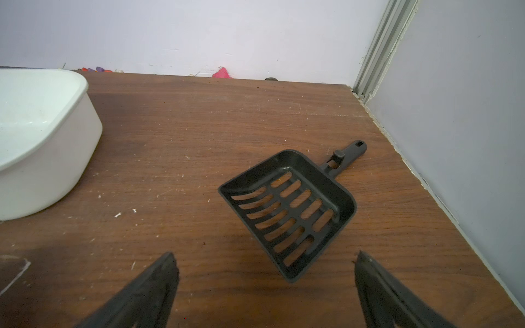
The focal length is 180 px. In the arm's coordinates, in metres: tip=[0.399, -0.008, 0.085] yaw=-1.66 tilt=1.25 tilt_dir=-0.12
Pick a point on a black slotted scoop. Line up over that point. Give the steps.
Black slotted scoop: pixel (288, 201)
Spot straight below the gripper: (257, 298)
Gap right in the picture ≈ 0.033 m
Gap up in the picture ≈ 0.084 m
Picture right, in the arm's axes = (cos(yaw), sin(yaw)) = (cos(-1.66), sin(-1.66)) = (-0.089, -0.996)
Picture up, in the arm's axes = (-sin(yaw), cos(yaw)) = (0.996, -0.089)
Move = gap right × picture right + gap up × picture up = 0.033 × (-0.089, -0.996) + 0.084 × (0.996, -0.089) = (0.081, -0.040) m
New position = tip + move = (0.399, -0.008) + (0.081, -0.040) = (0.480, -0.048) m
Length of the move = √(0.081² + (-0.040)²) = 0.090 m
Already lined up (within 0.02 m)? 0.090 ≥ 0.02, so no
